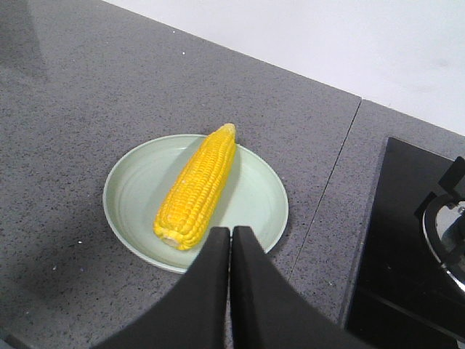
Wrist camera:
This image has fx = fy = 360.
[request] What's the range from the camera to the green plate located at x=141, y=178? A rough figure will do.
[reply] Looks like 40 cm.
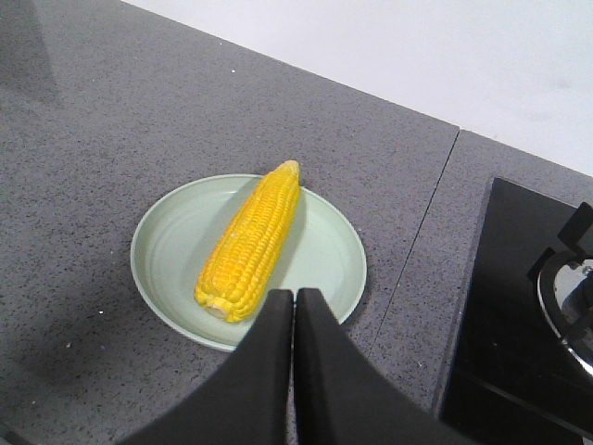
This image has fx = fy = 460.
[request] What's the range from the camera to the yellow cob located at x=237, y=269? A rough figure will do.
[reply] Looks like 34 cm.
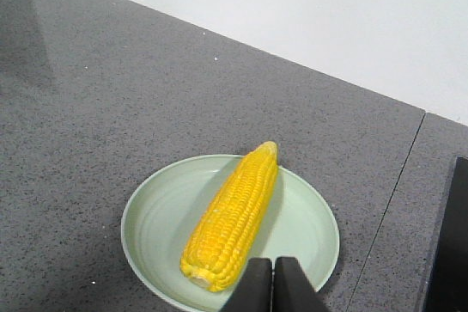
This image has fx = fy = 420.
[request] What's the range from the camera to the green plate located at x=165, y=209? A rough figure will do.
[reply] Looks like 41 cm.
